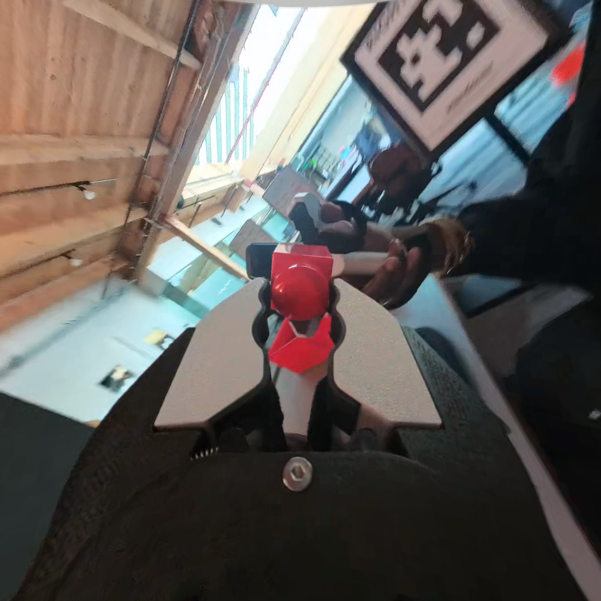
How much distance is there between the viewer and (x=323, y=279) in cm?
12.0

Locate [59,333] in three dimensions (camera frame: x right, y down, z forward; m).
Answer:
(-3.843, 0.526, 4.012)

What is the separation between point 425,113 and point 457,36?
11.1cm

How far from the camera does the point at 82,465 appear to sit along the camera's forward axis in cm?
5.4

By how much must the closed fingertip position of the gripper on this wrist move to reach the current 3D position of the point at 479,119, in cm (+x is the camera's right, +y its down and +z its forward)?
(32.5, -31.7, 31.3)

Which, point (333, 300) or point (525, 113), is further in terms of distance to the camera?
point (525, 113)

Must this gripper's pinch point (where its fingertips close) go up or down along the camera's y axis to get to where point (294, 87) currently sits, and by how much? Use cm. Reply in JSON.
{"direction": "up", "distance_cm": 414.1}

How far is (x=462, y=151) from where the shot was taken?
2.500 m

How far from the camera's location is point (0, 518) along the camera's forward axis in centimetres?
41.9

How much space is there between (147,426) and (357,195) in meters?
1.811

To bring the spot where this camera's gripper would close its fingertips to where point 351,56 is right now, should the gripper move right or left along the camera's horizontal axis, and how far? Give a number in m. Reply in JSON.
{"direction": "right", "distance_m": 0.107}

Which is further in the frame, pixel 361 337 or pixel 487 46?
pixel 487 46

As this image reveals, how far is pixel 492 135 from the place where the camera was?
7.201ft

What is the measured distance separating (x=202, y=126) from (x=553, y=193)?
15.322ft

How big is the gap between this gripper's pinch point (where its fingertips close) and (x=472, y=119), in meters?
0.550

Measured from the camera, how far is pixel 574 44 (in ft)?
3.006

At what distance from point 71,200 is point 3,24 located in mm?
1902

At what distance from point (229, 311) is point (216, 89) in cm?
467.5

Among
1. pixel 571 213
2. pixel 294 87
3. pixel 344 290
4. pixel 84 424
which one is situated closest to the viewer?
pixel 344 290

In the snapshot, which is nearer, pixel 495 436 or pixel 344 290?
pixel 495 436

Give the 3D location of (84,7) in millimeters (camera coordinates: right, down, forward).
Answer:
(-1648, -2242, 1928)

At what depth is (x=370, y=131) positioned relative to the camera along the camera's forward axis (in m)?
4.002

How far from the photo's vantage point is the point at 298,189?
150.0 cm

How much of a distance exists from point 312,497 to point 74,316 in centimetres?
589.2

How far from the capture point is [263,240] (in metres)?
1.660

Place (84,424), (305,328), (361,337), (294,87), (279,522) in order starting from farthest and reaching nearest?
(294,87) → (84,424) → (305,328) → (361,337) → (279,522)

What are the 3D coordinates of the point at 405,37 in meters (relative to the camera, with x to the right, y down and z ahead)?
(0.196, -0.493, 0.472)
